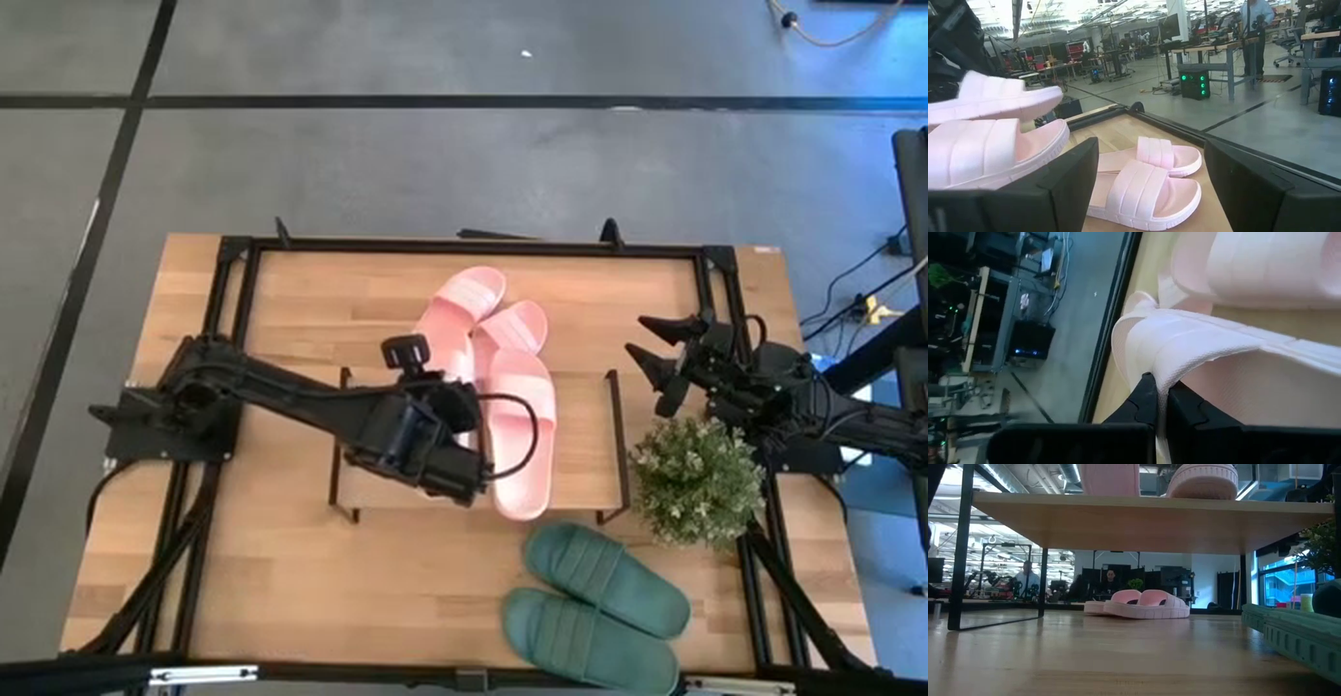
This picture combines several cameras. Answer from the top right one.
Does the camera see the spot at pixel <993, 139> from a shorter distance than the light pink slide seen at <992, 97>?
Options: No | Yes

Yes

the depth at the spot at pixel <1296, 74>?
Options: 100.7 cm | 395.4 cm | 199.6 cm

395.4 cm

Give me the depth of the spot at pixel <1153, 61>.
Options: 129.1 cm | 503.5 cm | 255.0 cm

503.5 cm

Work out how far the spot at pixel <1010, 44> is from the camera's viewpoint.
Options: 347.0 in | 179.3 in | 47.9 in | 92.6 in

179.3 in

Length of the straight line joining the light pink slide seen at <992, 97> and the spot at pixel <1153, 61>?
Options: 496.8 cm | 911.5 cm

496.8 cm

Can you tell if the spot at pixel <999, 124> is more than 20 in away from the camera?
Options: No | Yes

No

